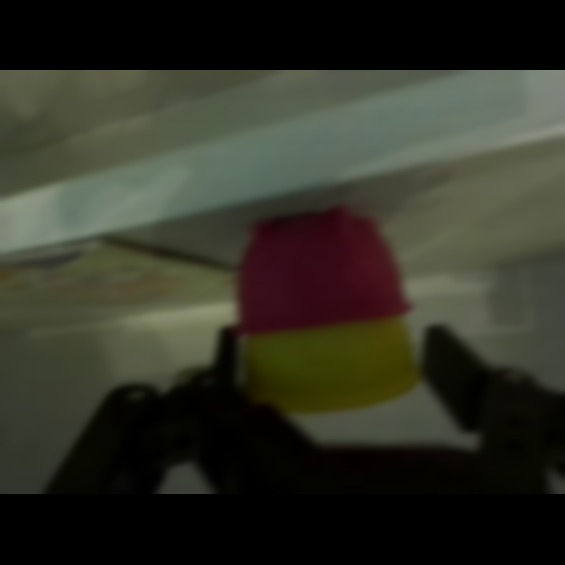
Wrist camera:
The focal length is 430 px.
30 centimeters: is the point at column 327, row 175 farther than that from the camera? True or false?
false

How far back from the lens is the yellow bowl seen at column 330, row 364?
13.2 centimeters or so.

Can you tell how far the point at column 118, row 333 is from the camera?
Roughly 58.4 centimeters from the viewpoint.

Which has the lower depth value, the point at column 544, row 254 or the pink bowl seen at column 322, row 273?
The pink bowl seen at column 322, row 273 sits closer.

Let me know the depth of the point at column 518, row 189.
Close to 14.7 centimeters.

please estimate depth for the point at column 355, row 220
The camera is 14.4 centimeters from the point at column 355, row 220.

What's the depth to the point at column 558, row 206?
It's 18.3 centimeters away.

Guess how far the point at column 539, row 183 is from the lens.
The point at column 539, row 183 sits about 14.1 centimeters away.

